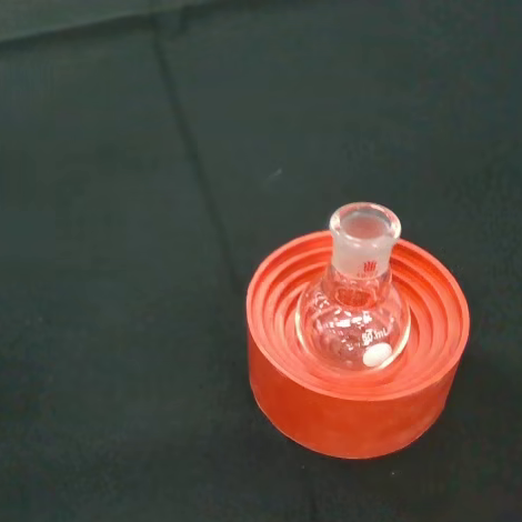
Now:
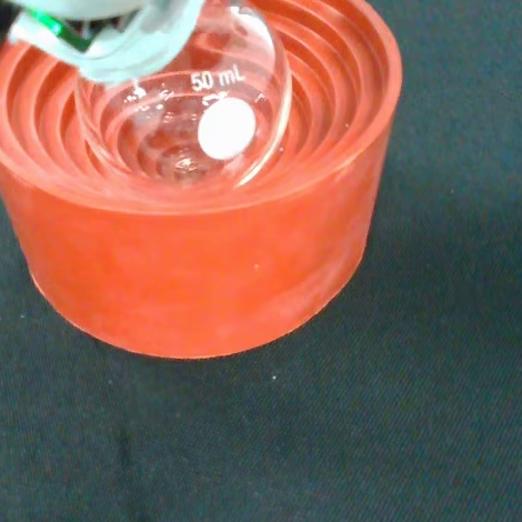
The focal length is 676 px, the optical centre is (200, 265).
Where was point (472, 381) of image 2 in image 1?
[502, 485]
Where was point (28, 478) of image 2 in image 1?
[265, 514]
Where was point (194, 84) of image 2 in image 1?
[360, 325]
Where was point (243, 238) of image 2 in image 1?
[384, 410]
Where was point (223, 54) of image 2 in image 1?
[376, 311]
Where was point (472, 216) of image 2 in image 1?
[512, 384]
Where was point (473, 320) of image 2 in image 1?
[506, 450]
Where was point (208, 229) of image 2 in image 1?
[368, 407]
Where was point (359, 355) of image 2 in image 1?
[440, 465]
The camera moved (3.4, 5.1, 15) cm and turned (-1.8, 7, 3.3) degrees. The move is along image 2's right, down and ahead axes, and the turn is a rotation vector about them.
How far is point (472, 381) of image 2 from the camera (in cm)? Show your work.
Match in image 1: (502, 485)
Lens distortion: small
Without the rotation = (502, 485) rotated by (1.8, -7, -3.3) degrees = (416, 438)
Disparity in y = 438 - 381 = 57 px
Pixels from centre = 438 - 265 = 173 px
Depth = (focal length * move down - pixels from centre * move ahead) / disparity = (676 * 5.1 - 173 * 15) / 57 = (3447.6 - 2595) / 57 = 852.6 / 57 = 15.0 cm
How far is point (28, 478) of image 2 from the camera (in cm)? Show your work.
Match in image 1: (265, 514)
Lens distortion: small
Without the rotation = (265, 514) rotated by (1.8, -7, -3.3) degrees = (195, 487)
Disparity in x = 195 - 28 = 167 px
Pixels from centre = 195 - 200 = -5 px
Depth = (focal length * move right - pixels from centre * move ahead) / disparity = (676 * 3.4 - (-5) * 15) / 167 = (2298.4 - (-75)) / 167 = 2373.4 / 167 = 14.2 cm
